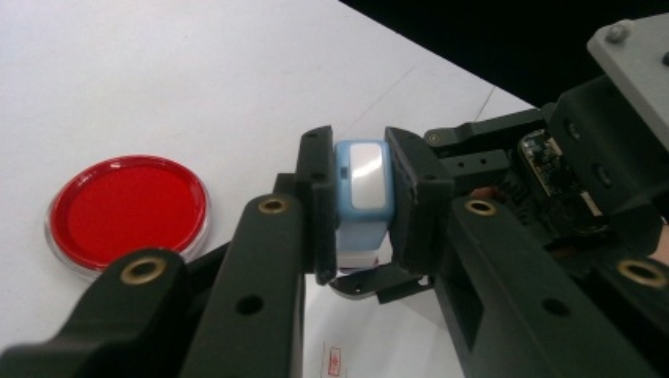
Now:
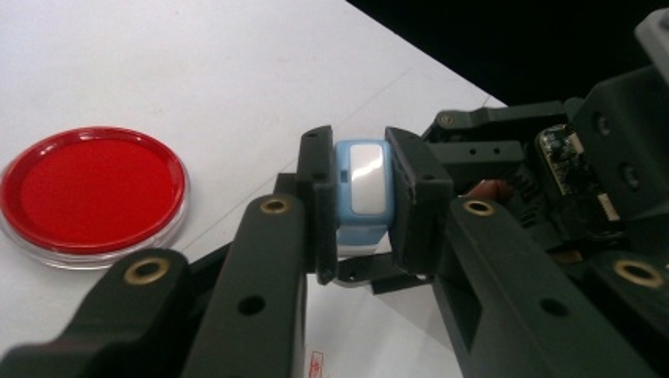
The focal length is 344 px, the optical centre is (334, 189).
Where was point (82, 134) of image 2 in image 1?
[113, 164]
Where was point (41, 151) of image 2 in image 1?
[80, 183]
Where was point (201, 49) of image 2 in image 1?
[211, 71]
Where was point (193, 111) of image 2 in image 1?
[208, 131]
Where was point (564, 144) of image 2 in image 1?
[544, 147]
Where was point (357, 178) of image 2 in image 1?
moved
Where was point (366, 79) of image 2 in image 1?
[370, 83]
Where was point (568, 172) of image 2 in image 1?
[551, 174]
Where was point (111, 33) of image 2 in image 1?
[129, 65]
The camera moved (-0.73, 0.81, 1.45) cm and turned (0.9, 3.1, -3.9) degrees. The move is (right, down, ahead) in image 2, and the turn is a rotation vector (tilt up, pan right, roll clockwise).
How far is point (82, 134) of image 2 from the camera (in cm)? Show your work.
Match in image 1: (113, 164)
Lens distortion: small
Corrected for the turn = (113, 164) rotated by (-0.9, -3.1, 3.9) degrees = (88, 152)
Shift in y = 152 - 134 = 18 px
Pixels from centre = 152 - 189 = -37 px
Depth = (focal length × move down - pixels from centre × move ahead) / shift = (344 × 0.81 - (-37) × 1.45) / 18 = (278.64 - (-53.65)) / 18 = 332.29 / 18 = 18.5 cm
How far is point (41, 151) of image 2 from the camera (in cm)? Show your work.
Match in image 1: (80, 183)
Lens distortion: small
Corrected for the turn = (80, 183) rotated by (-0.9, -3.1, 3.9) degrees = (51, 170)
Shift in y = 170 - 151 = 19 px
Pixels from centre = 170 - 189 = -19 px
Depth = (focal length × move down - pixels from centre × move ahead) / shift = (344 × 0.81 - (-19) × 1.45) / 19 = (278.64 - (-27.55)) / 19 = 306.19 / 19 = 16.1 cm
